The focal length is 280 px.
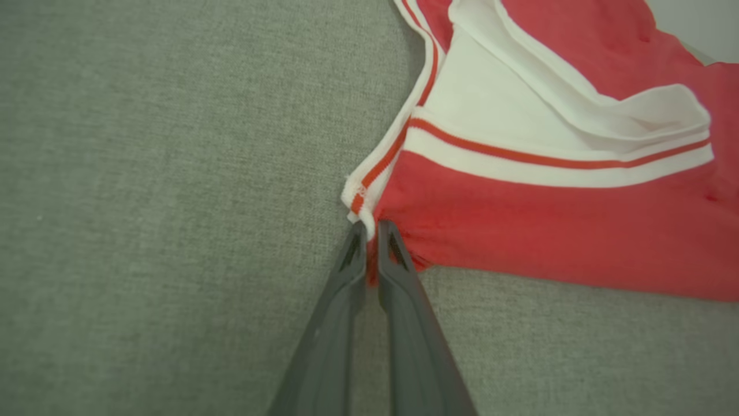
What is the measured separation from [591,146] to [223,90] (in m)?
0.163

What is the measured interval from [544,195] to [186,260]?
0.432 feet

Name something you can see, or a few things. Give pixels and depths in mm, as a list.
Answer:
- garment (549,231): 111 mm

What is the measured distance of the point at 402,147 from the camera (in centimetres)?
10.7

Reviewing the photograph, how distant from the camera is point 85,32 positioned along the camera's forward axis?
0.103 m

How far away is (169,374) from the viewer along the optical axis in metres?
0.076

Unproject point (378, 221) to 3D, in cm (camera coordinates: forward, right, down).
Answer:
(9.7, 0.4, 0.8)

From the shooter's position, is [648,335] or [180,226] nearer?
[180,226]

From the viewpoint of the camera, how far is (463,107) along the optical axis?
122 millimetres

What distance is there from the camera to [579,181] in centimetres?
11.9

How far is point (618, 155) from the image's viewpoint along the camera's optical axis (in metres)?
0.129

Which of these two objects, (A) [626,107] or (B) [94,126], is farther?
(A) [626,107]

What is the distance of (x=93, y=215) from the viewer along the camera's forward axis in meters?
0.083

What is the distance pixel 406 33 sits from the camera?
0.457 feet

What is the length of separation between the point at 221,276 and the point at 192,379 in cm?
2.9

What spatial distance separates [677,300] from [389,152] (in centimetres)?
15.4

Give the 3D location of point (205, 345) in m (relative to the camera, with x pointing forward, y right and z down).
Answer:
(0.080, -0.047, 0.042)

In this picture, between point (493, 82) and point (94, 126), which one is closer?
point (94, 126)
